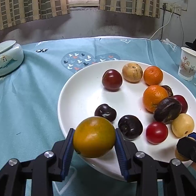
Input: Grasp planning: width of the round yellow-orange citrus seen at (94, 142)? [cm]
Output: 3.7
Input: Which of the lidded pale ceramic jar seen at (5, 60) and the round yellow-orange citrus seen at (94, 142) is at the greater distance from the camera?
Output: lidded pale ceramic jar
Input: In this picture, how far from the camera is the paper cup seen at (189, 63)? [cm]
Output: 25.0
